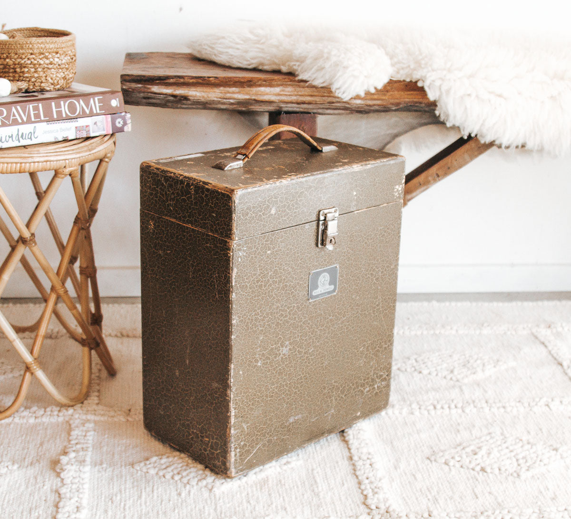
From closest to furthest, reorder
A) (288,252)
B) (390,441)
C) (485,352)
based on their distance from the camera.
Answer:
(288,252) < (390,441) < (485,352)

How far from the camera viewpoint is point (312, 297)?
3.25ft

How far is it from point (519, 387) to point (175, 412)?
0.68 meters

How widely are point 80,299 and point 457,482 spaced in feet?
2.32

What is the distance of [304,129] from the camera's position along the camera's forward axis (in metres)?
1.26

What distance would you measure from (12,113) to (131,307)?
697mm

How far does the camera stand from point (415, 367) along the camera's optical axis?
136 cm

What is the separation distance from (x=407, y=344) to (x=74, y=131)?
32.6 inches

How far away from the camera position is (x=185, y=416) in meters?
1.02

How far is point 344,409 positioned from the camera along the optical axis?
1.10 meters

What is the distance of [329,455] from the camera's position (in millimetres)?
1072

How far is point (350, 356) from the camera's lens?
1081 millimetres

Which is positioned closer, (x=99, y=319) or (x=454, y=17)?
(x=99, y=319)

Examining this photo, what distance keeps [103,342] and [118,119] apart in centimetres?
43

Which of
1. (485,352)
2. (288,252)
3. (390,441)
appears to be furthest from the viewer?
(485,352)

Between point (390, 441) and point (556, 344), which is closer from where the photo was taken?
point (390, 441)

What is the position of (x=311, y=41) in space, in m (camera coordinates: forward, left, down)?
(1.27, -0.05, -0.42)

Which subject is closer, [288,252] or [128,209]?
[288,252]

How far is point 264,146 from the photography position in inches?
42.7

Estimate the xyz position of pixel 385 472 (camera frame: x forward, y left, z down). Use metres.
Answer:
(1.04, -0.16, 0.33)

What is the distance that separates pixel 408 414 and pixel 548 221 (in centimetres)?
81

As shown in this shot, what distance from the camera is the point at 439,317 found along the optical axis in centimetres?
159

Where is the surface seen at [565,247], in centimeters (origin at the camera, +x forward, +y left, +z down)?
(178, -75, -3)
